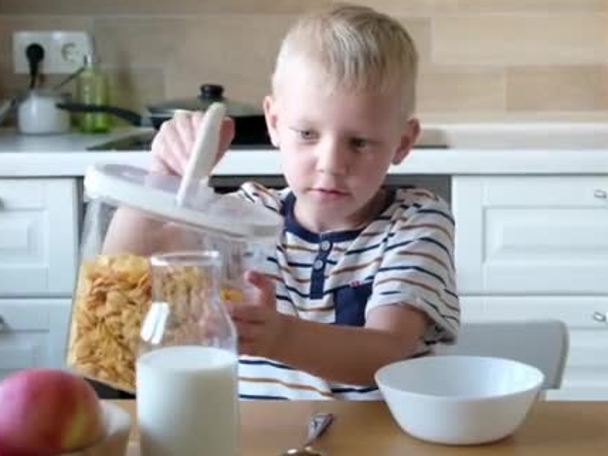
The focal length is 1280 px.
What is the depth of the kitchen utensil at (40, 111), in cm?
272.7
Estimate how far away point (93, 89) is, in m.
2.80
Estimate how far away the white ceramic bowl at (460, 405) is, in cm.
106.4
